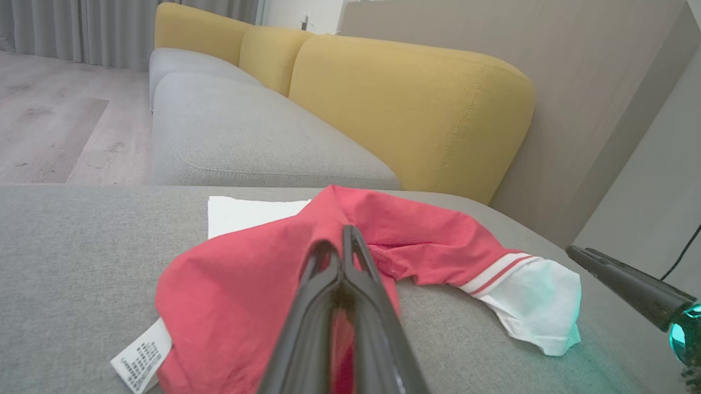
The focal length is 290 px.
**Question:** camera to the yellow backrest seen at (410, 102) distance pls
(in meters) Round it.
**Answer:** around 0.8 metres

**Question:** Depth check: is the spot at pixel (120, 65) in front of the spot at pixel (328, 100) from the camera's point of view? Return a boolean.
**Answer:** false

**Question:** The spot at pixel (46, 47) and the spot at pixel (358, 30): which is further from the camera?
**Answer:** the spot at pixel (46, 47)

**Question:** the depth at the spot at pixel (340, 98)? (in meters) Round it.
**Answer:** around 1.1 metres

